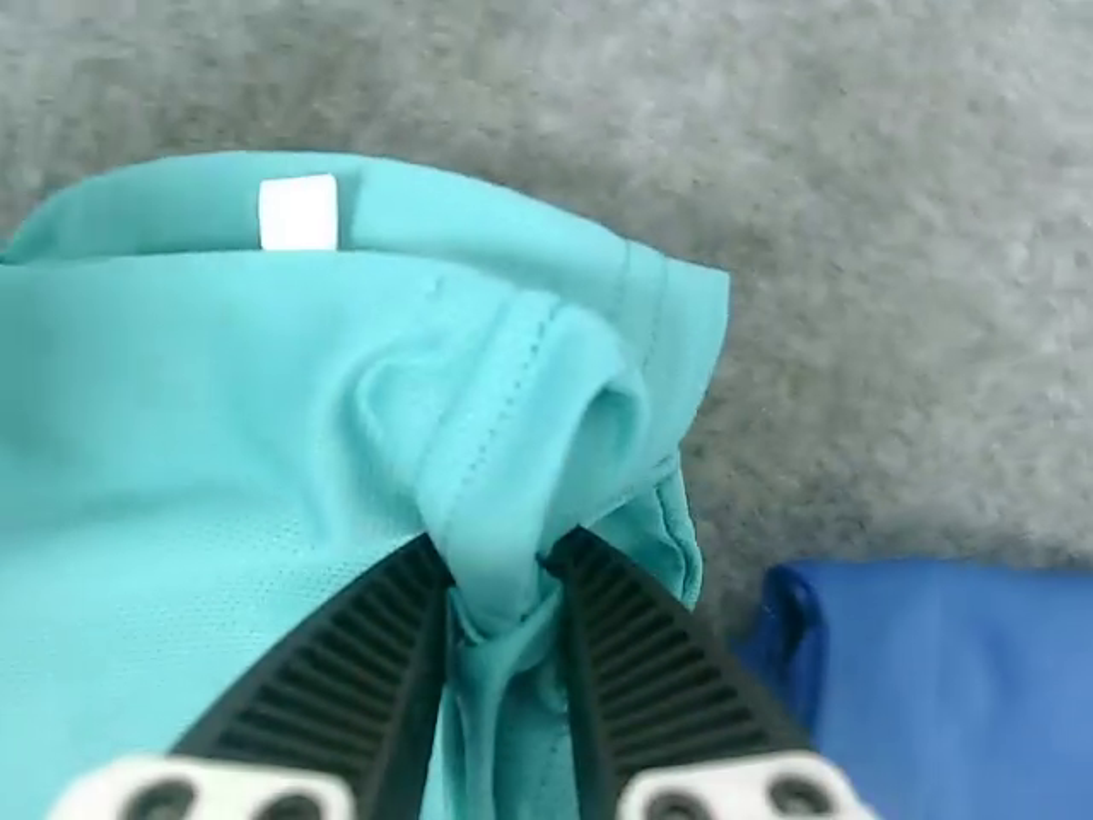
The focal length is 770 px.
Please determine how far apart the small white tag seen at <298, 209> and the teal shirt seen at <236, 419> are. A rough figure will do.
Approximately 0.04 meters.
